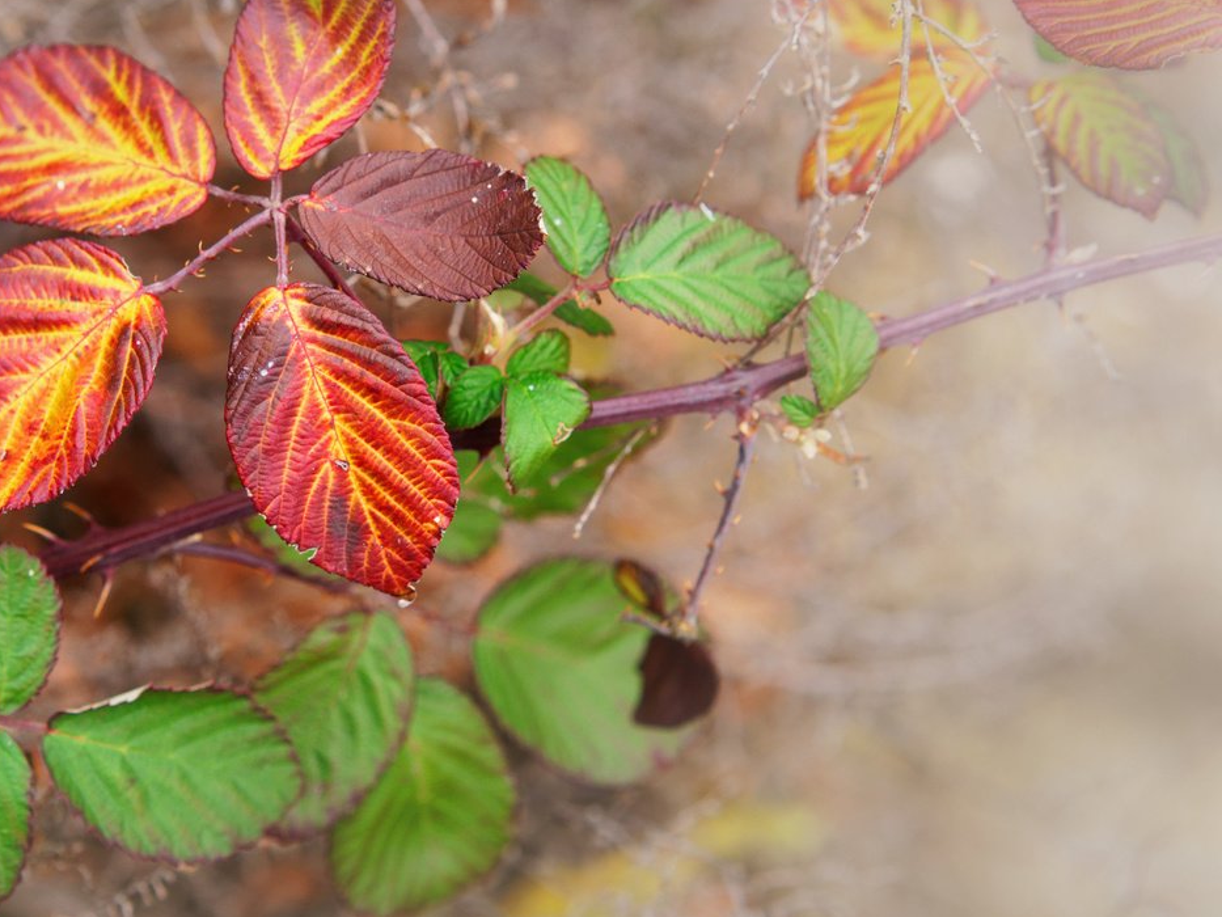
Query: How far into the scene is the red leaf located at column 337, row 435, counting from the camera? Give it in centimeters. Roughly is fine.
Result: 26 centimeters
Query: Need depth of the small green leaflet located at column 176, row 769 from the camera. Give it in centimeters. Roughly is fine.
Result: 29 centimeters
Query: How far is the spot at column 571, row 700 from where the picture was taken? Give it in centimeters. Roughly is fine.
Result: 35 centimeters
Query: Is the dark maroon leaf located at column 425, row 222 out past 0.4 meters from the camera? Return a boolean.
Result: false
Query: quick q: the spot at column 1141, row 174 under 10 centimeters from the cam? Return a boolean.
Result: false
